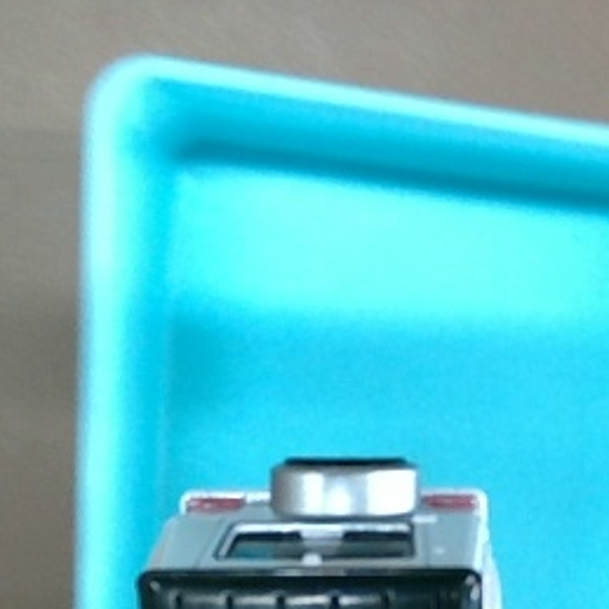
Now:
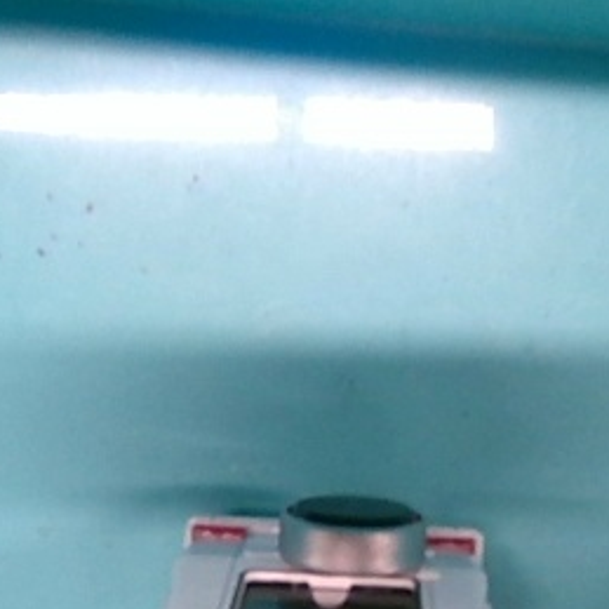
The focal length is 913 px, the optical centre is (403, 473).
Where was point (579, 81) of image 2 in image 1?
[553, 206]
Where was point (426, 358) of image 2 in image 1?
[474, 336]
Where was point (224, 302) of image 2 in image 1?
[379, 305]
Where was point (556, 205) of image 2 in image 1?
[539, 264]
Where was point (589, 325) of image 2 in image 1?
[552, 322]
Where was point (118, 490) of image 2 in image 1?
[320, 397]
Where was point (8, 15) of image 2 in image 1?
[288, 166]
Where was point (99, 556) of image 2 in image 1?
[308, 430]
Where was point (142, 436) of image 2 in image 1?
[334, 370]
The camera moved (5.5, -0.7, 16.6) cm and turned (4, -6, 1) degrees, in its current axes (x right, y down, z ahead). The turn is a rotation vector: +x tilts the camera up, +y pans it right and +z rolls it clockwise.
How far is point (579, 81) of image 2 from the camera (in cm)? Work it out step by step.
Same point in image 1: (553, 206)
Lens distortion: small
Without the rotation = (553, 206) rotated by (-4, 6, -1) degrees = (645, 265)
Disparity in y = 265 - 81 = 184 px
Pixels from centre = 265 - 473 = -208 px
Depth = (focal length · move down - pixels from centre · move ahead) / disparity = (913 · (-0.7) - (-208) · 16.6) / 184 = (-639.1 - (-3452.8)) / 184 = 2813.7 / 184 = 15.3 cm
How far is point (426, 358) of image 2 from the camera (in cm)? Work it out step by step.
Same point in image 1: (474, 336)
Lens distortion: small
Without the rotation = (474, 336) rotated by (-4, 6, -1) degrees = (569, 397)
Disparity in x = 569 - 426 = 143 px
Pixels from centre = 569 - 403 = 166 px
Depth = (focal length · move right - pixels from centre · move ahead) / disparity = (913 · 5.5 - 166 · 16.6) / 143 = (5021.5 - 2755.6) / 143 = 2265.9 / 143 = 15.8 cm
